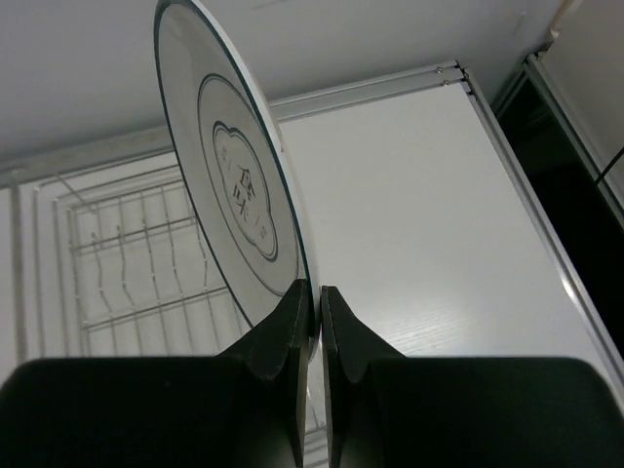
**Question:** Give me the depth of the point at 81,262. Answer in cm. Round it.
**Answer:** 52 cm

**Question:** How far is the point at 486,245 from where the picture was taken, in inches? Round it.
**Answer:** 21 in

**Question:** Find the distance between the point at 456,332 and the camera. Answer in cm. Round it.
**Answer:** 50 cm

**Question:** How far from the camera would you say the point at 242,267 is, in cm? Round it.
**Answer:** 24 cm

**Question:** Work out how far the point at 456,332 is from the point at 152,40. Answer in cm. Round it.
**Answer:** 55 cm

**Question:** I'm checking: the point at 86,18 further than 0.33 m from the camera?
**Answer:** Yes

